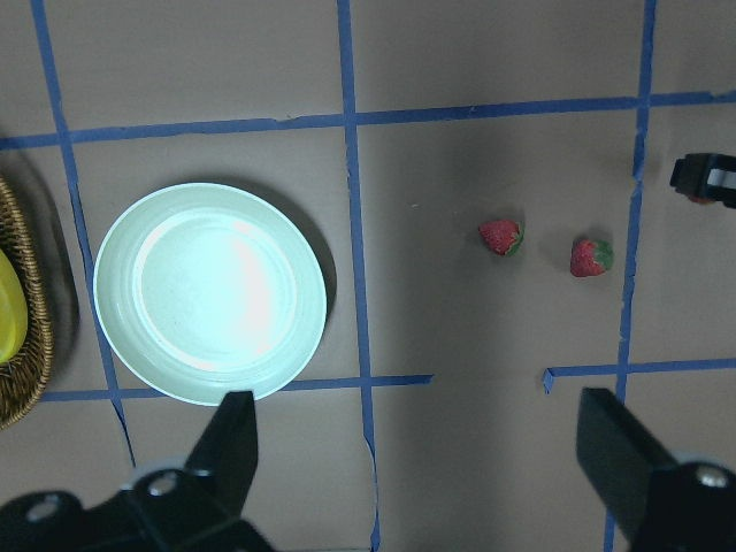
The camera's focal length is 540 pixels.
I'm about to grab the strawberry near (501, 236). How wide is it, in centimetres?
3.2
